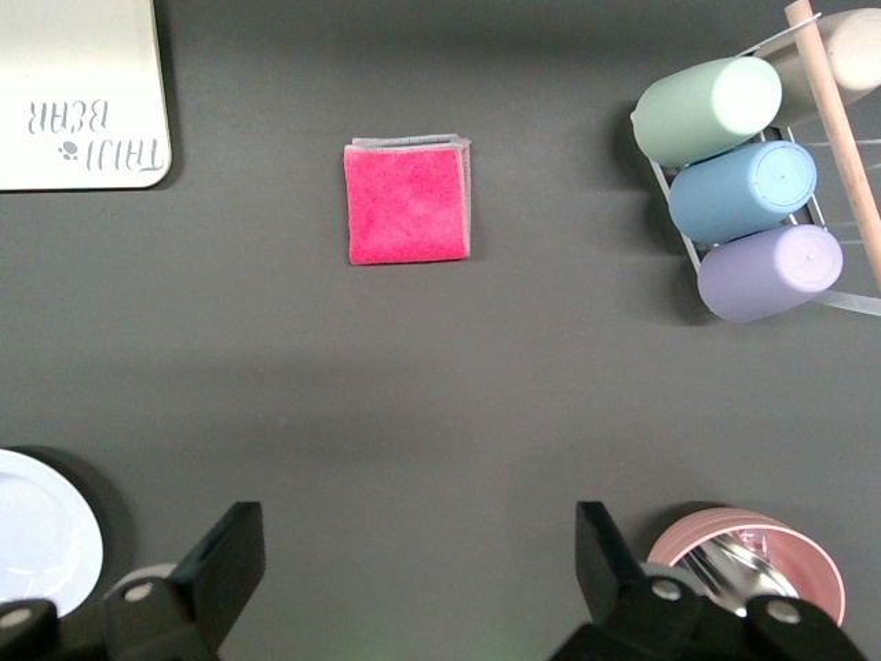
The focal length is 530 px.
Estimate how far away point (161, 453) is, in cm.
59.9
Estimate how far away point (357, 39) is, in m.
0.505
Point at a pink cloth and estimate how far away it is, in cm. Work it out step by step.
Pixel: (408, 185)
Opposite edges: (406, 138), (411, 262)
Apparent size = √((411 − 406)² + (262 − 138)²) = 124 px
Physical size ≈ 11.9 cm
Depth = focal length × physical size / apparent size = 530 × 11.9 / 124 = 50.9 cm
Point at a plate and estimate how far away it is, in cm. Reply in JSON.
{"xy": [50, 540], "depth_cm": 60.9}
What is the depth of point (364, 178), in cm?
51.2
